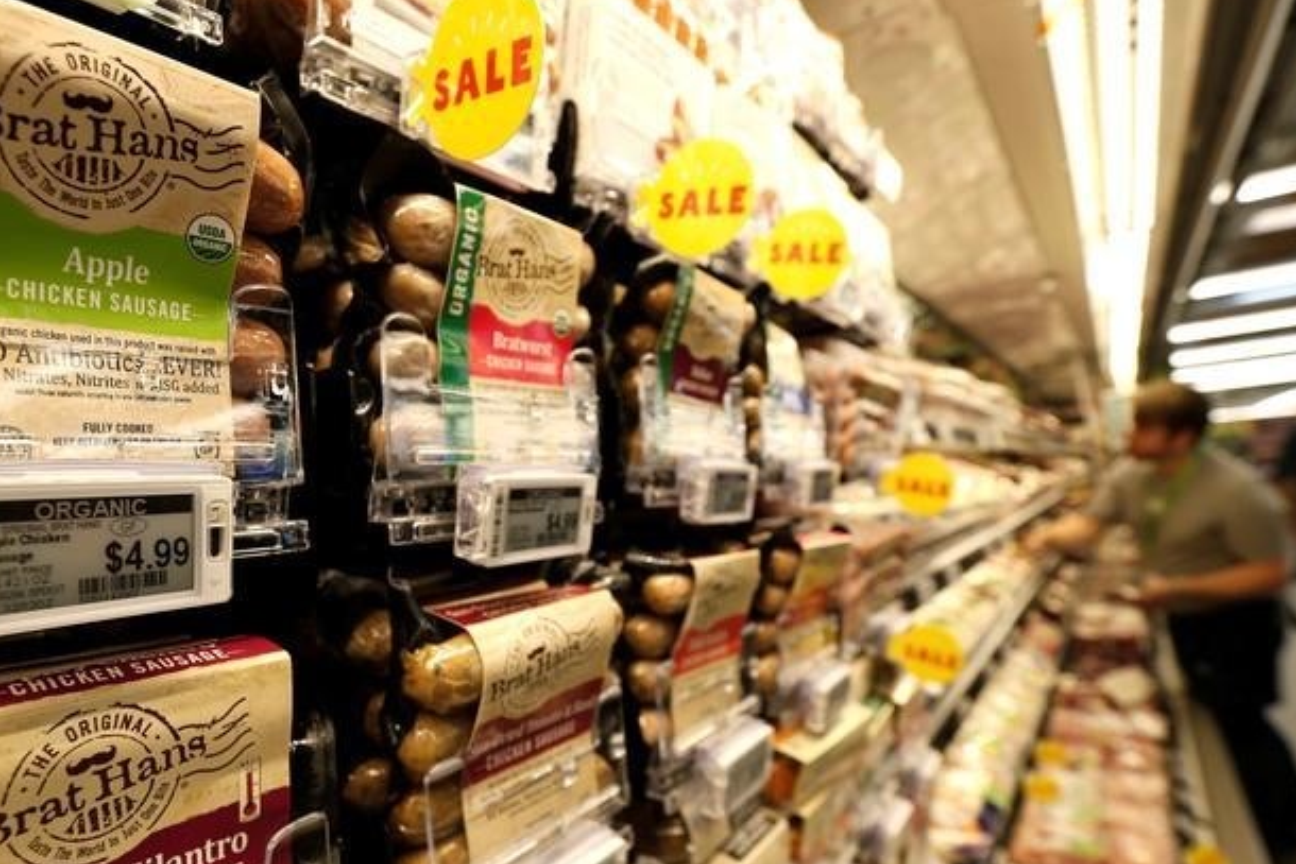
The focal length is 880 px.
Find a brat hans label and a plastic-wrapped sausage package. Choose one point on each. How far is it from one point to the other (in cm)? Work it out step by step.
Brat hans label: pixel (41, 228), depth ≈ 25.1 cm
Plastic-wrapped sausage package: pixel (685, 391), depth ≈ 53.1 cm
Offset in the image plane ≈ 22.6 cm
Depth offset = 53.1 − 25.1 = 28.0 cm
Total distance = √(offset in the image plane² + depth offset²) = √(22.6² + 28.0²) = 36.0 cm
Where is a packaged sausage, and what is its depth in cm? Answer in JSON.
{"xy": [128, 850], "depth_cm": 27.1}
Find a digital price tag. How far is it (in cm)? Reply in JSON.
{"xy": [64, 550], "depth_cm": 24.4}
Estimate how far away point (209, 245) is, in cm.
28.0
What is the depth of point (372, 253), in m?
0.348
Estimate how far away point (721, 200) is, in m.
0.494
